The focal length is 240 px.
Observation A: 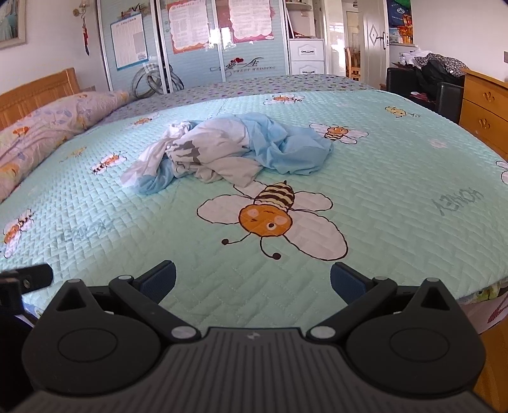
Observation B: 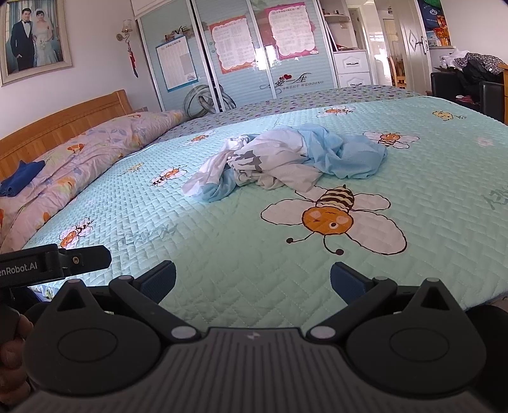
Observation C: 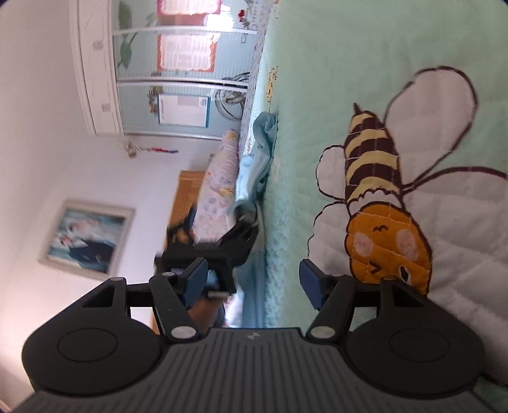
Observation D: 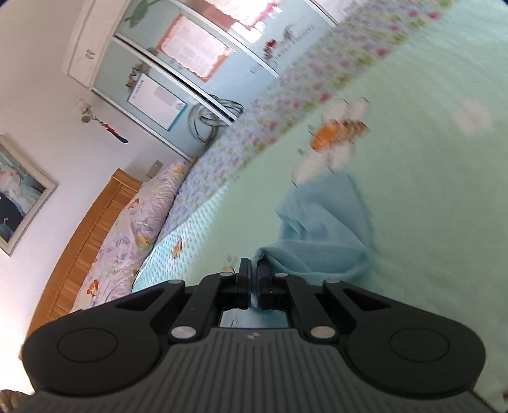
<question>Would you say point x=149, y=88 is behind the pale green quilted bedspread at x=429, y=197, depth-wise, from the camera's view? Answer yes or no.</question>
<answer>Yes</answer>
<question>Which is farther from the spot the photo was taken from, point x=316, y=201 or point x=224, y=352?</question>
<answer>point x=316, y=201</answer>
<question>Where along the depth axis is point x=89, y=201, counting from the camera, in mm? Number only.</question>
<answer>1638</answer>
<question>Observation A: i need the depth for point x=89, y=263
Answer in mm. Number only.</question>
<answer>249</answer>
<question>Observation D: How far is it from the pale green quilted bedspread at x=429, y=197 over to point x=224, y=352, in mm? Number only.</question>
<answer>199</answer>
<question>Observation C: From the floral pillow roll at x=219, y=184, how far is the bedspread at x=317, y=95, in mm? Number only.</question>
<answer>1308</answer>
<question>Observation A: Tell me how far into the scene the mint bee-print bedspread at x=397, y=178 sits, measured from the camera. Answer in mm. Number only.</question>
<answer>328</answer>
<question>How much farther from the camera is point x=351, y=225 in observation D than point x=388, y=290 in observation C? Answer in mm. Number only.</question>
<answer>143</answer>
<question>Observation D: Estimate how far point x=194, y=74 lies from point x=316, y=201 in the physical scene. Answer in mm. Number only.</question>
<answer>2171</answer>
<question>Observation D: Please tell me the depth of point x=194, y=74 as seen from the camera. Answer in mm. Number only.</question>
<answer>1914</answer>
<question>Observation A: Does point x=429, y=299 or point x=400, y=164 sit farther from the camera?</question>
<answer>point x=400, y=164</answer>
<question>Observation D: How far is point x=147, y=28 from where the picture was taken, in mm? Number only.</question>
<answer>1555</answer>
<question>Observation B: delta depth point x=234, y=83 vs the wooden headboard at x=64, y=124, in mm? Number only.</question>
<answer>1235</answer>
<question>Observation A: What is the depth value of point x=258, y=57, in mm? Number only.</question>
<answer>2180</answer>
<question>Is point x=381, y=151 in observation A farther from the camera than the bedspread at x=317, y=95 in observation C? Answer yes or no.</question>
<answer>Yes</answer>
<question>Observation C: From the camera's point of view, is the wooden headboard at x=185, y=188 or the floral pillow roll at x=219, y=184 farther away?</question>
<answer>wooden headboard</answer>
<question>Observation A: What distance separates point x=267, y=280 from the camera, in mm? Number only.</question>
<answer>216</answer>
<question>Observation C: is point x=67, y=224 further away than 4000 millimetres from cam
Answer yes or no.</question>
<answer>No</answer>
